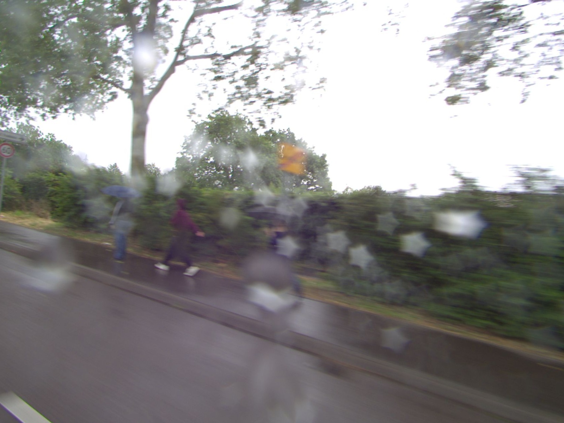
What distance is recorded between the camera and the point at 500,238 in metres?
5.75

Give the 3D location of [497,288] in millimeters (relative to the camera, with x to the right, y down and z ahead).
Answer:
(3411, 1178, 5609)

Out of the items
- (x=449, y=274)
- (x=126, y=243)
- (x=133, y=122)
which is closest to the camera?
(x=449, y=274)

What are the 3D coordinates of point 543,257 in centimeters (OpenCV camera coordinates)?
(383, 65, 522)

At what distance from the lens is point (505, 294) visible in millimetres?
5776

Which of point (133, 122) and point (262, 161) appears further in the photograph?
point (262, 161)

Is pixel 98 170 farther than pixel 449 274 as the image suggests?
Yes

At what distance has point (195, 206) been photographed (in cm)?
943

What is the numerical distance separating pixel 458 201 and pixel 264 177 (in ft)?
132

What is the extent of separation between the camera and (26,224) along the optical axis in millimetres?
12726

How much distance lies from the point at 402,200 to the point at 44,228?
12100mm

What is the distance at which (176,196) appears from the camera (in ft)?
31.2

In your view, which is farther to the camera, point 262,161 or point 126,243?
point 262,161

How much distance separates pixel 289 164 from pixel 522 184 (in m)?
4.66

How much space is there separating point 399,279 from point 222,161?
44091mm

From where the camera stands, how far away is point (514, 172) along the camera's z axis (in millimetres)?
7144

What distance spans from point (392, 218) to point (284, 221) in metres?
2.32

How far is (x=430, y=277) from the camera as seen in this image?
6172mm

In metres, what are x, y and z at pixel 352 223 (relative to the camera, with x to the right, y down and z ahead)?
(1.44, 0.24, 7.22)

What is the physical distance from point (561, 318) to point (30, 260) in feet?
32.6

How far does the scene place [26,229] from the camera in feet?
38.2

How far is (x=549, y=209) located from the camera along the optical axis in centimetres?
575

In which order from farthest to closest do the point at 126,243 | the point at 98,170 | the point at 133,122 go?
the point at 98,170, the point at 133,122, the point at 126,243
